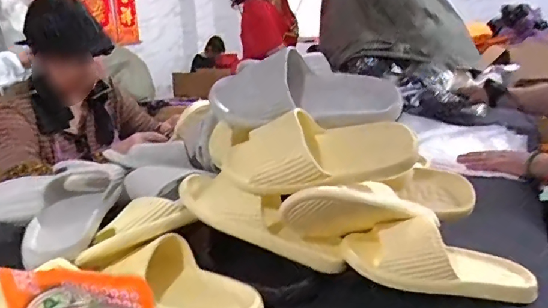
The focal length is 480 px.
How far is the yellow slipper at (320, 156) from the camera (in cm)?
62.0
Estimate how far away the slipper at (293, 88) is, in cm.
68.1
